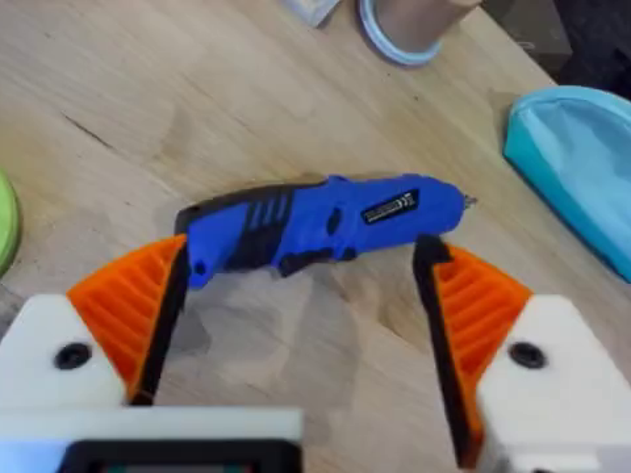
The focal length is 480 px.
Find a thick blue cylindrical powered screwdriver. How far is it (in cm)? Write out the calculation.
Pixel: (288, 225)
Edges: (316, 184), (328, 260)
Span in pixels = sqrt((328 - 316)^2 + (260 - 184)^2) = 77 px
Actual span ≈ 4.6 cm
Distance = focal length * actual span / span in pixels = 480 * 4.6 / 77 = 28.7 cm
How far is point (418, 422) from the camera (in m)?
0.329
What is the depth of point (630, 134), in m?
0.363
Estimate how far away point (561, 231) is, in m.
0.438
